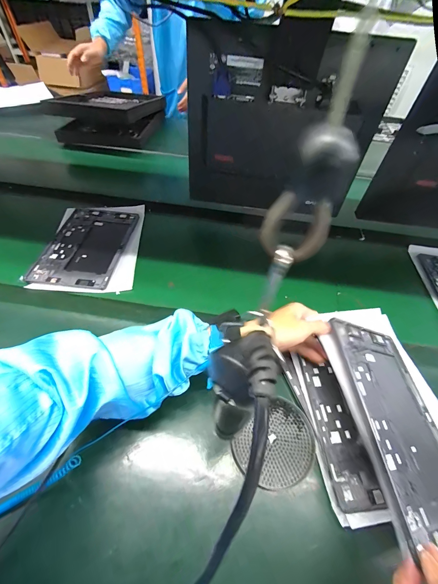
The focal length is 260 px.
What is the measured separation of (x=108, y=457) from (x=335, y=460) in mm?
308

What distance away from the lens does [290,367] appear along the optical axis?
0.431 metres

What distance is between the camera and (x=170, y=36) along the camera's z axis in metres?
0.988

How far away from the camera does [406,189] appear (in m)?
0.545

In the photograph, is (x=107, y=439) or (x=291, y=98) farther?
(x=291, y=98)

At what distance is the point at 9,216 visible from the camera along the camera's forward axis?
708 mm

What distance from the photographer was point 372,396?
0.328 metres

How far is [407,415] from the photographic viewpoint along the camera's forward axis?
0.354m

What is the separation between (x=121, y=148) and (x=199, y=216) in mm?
497

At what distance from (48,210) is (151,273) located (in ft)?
1.400

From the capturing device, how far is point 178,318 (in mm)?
318

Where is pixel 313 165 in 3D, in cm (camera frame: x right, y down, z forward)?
(19.9, -26.5, 54.1)

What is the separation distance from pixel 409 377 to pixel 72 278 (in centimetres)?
63.9

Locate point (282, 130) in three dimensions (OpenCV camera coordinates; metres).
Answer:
(0.122, -0.311, 0.497)

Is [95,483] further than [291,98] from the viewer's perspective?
No

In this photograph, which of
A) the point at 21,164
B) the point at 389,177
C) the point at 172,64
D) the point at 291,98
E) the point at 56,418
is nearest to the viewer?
the point at 56,418

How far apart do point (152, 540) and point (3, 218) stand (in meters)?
0.812

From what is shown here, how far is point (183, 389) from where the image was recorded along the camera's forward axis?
32.4 centimetres

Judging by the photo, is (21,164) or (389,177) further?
(21,164)

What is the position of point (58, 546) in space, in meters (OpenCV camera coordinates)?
(-0.190, 0.301, 0.305)

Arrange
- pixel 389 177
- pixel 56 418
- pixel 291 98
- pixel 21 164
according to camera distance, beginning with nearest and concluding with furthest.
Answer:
pixel 56 418 < pixel 291 98 < pixel 389 177 < pixel 21 164

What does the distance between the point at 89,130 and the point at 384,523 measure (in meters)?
1.261

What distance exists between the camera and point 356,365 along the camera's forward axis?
0.348m
